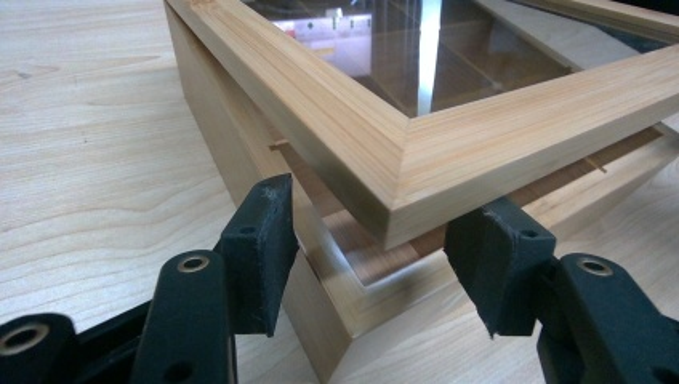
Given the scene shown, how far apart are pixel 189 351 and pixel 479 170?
65 millimetres

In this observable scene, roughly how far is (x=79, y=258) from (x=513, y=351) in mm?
227

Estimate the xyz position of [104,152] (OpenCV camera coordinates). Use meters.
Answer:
(-0.149, -0.025, 0.220)

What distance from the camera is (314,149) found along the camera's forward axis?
3.34 inches

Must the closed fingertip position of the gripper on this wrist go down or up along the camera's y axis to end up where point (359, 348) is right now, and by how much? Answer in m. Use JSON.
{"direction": "down", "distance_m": 0.042}

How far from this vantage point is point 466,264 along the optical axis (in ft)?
0.292

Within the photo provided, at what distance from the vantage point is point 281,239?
86mm

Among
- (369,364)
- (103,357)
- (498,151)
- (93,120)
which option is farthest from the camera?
(93,120)

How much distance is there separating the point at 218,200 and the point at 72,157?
9.7 cm

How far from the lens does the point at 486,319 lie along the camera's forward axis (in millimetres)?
80

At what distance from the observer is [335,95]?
0.094m

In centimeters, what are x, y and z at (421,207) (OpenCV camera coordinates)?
(1.7, 0.3, 7.0)

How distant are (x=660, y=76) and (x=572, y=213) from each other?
0.206 ft

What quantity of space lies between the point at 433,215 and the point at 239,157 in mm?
108

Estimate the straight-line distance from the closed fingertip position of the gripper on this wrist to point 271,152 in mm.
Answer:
44

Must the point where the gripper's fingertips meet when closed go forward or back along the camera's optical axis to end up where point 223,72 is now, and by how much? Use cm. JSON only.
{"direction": "forward", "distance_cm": 5.9}

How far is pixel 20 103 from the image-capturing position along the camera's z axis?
0.776 ft

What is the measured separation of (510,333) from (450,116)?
0.054m

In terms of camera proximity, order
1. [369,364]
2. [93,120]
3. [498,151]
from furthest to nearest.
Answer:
1. [93,120]
2. [369,364]
3. [498,151]

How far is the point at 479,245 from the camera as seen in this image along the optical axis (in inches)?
3.27

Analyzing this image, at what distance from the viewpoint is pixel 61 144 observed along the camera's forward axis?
0.219m

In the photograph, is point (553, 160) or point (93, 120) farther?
point (93, 120)

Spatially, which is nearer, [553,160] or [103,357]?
[103,357]

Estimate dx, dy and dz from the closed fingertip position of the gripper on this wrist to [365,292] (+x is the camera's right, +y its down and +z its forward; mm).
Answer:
(-2, 24, -5)

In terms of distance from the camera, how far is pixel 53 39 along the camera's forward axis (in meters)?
0.288

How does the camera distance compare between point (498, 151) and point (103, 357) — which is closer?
point (103, 357)

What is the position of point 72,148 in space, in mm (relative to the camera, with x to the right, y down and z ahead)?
(-169, -28, 219)
